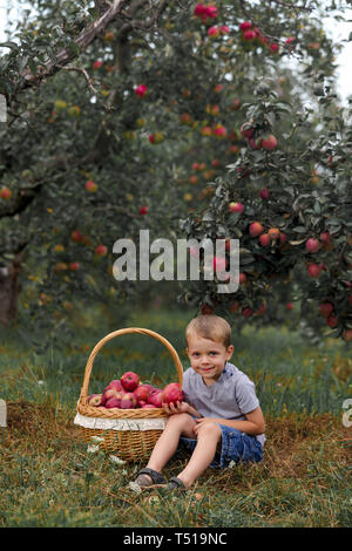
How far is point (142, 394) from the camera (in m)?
3.207
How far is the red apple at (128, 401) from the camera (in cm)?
312.1
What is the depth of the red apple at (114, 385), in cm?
330.5
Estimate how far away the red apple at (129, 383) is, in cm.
326.8
